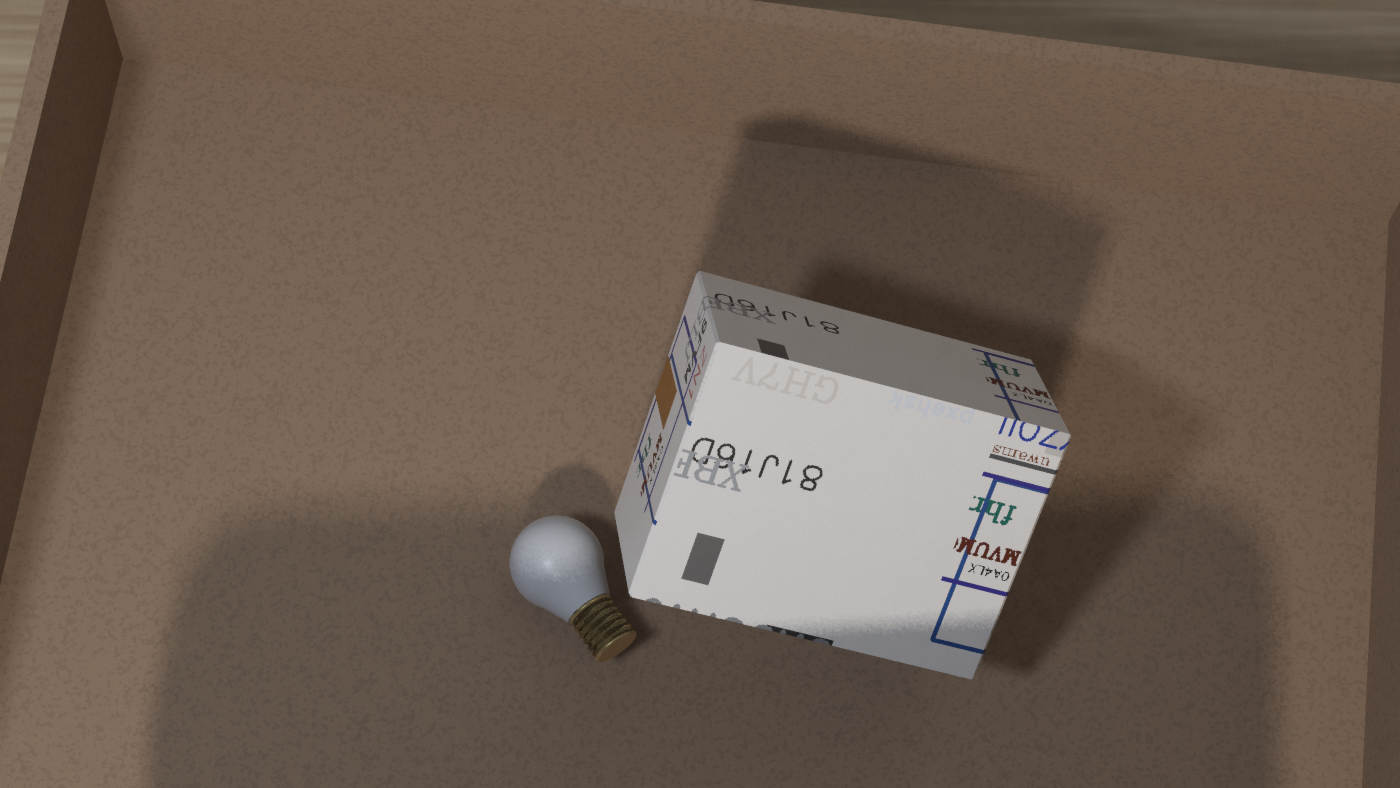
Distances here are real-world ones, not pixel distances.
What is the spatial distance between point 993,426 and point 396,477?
0.607 ft

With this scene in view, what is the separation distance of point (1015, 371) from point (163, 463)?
0.809 ft

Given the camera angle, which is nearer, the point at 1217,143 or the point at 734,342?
the point at 734,342

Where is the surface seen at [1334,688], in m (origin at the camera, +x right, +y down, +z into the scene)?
(0.179, 0.083, 0.846)

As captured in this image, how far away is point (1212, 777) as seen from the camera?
835 millimetres

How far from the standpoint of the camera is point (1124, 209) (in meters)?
0.901

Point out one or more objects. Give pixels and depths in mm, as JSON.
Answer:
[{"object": "box", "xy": [837, 477], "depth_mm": 779}]

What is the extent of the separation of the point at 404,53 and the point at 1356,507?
0.309 meters

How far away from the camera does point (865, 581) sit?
2.599 ft

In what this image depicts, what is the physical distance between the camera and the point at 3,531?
2.763 ft

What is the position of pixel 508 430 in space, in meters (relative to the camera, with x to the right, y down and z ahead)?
(-0.056, 0.011, 0.869)

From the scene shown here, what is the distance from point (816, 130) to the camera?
89.6 cm

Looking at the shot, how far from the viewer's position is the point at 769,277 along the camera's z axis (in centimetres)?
89.0

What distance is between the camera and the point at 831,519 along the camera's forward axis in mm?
784

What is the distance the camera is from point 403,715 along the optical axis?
32.88 inches

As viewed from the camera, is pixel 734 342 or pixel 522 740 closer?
pixel 734 342

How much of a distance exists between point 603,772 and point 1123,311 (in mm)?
209

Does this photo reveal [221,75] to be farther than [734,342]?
Yes
